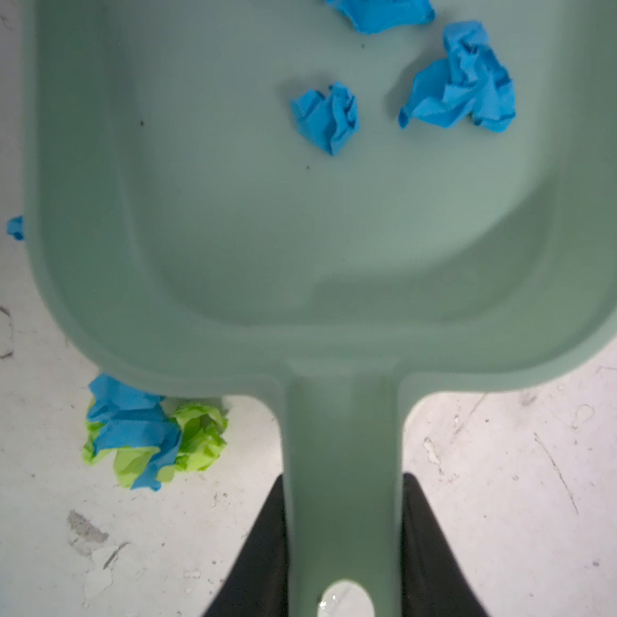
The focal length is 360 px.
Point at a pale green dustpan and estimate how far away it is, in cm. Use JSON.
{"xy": [241, 263], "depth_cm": 10.7}
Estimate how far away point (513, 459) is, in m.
0.143
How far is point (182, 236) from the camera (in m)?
0.106
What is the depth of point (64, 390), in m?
0.134
